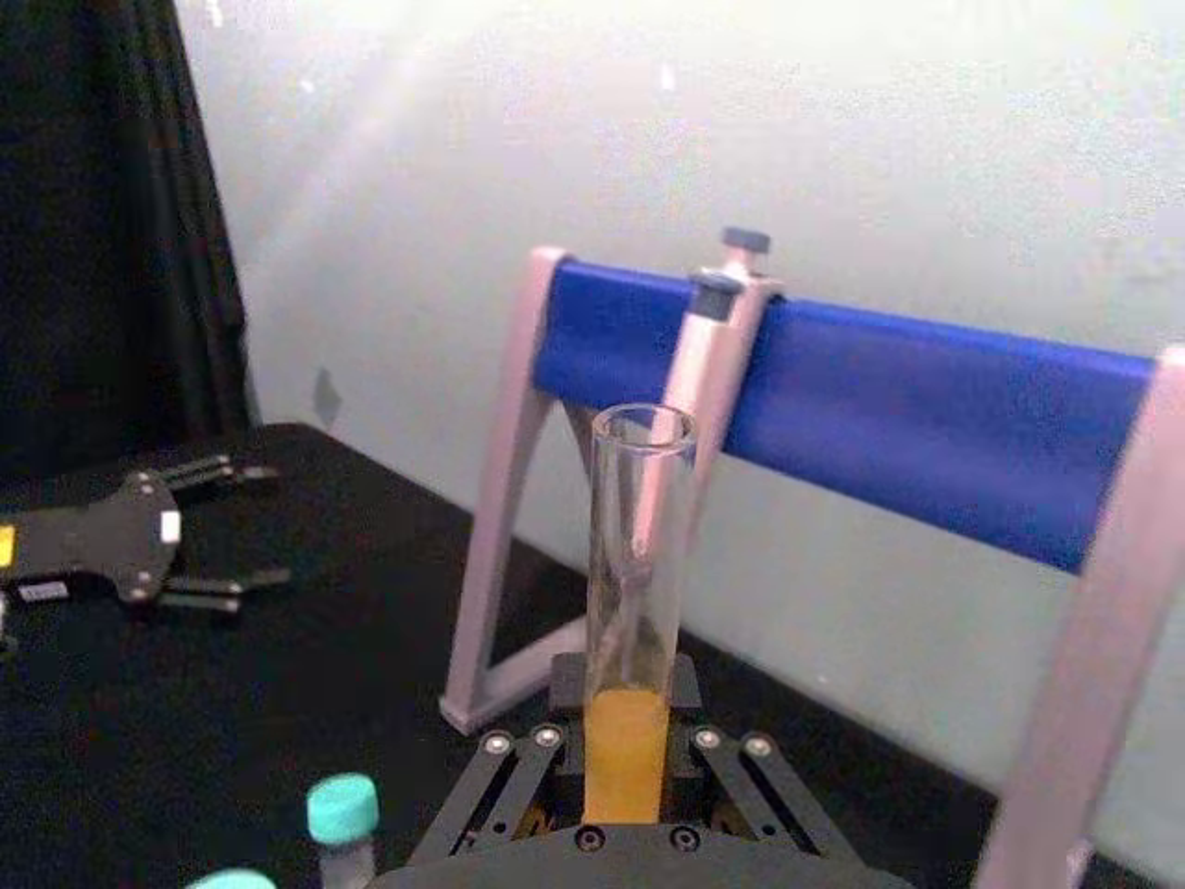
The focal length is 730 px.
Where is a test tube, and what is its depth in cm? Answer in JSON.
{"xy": [660, 454], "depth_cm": 10.9}
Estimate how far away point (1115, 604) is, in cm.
21.1
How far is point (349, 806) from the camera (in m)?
0.233
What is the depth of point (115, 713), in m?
0.438
